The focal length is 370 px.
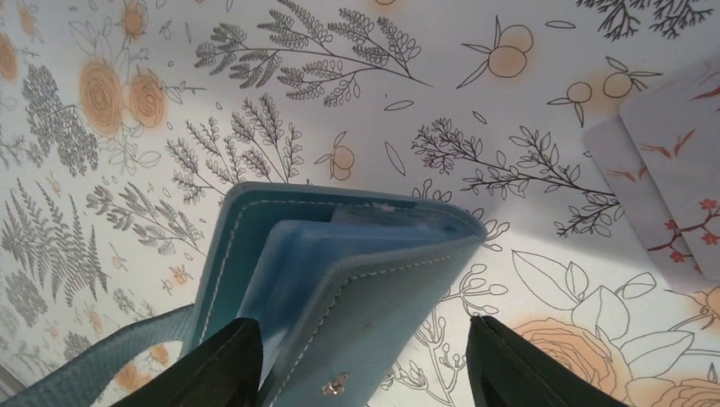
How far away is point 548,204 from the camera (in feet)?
0.372

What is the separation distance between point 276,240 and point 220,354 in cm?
2.7

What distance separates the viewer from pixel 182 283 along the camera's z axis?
21.0 centimetres

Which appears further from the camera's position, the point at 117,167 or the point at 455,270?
the point at 117,167

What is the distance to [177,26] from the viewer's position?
167 millimetres

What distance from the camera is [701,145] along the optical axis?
92 millimetres

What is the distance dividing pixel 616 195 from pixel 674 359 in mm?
52

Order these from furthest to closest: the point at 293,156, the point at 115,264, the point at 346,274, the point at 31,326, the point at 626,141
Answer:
the point at 31,326, the point at 115,264, the point at 293,156, the point at 626,141, the point at 346,274

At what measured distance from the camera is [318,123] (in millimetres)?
144

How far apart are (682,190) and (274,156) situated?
0.139 metres

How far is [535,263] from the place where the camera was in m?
0.119

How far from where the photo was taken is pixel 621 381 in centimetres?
11.5

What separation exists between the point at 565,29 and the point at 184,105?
16.2 cm

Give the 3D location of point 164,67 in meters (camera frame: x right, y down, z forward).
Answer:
(-0.096, -0.068, 0.177)

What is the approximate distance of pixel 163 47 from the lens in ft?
0.571

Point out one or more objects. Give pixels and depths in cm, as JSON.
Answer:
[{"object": "card holder", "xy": [357, 263], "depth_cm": 7.7}]

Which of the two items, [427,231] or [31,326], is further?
[31,326]

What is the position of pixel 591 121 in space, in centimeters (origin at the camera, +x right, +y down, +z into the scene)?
(6.6, -2.4, 10.3)
